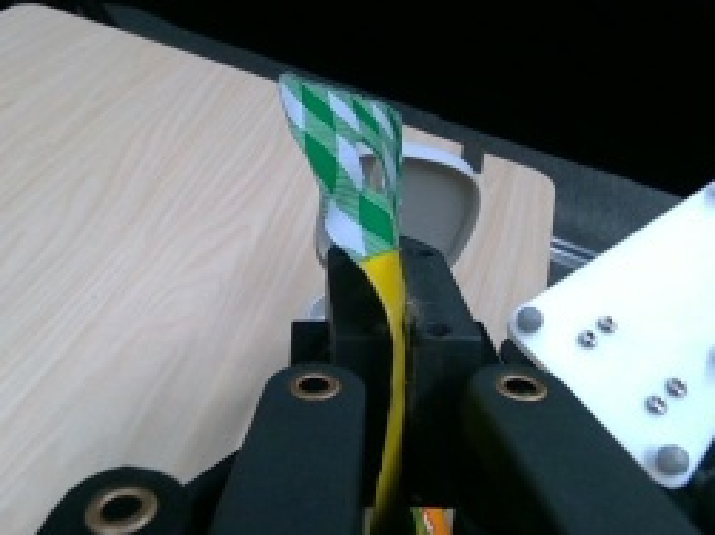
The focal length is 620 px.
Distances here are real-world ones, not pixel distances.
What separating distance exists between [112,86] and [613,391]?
55.1cm

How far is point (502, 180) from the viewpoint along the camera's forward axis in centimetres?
60.0

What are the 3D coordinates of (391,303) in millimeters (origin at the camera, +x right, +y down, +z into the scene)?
(5, 5, 92)

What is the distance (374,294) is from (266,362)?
31.3 cm

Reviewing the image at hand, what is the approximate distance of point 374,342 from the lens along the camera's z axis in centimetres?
8.6

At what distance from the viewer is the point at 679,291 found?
164 millimetres

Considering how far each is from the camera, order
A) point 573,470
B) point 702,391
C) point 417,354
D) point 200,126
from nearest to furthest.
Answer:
point 573,470 < point 417,354 < point 702,391 < point 200,126

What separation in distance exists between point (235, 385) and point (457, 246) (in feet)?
0.542

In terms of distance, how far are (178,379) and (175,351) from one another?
2.1 cm

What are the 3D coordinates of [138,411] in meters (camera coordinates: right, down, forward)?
(-0.127, 0.083, 0.353)

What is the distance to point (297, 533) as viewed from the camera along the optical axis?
5.2 cm

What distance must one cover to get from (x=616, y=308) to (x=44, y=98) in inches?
21.22

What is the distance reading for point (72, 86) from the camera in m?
0.558

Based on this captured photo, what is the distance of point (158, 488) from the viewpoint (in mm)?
59

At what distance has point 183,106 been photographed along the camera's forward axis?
22.58 inches

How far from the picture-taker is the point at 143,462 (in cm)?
33.4

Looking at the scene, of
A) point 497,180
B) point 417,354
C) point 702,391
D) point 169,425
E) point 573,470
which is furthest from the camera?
point 497,180

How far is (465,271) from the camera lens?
19.62 inches

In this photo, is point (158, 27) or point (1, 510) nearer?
point (1, 510)

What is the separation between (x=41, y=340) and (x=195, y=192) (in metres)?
0.174

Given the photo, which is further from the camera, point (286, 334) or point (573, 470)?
point (286, 334)

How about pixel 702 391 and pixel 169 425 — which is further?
pixel 169 425

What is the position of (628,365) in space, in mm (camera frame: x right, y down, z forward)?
(66, 24, 156)
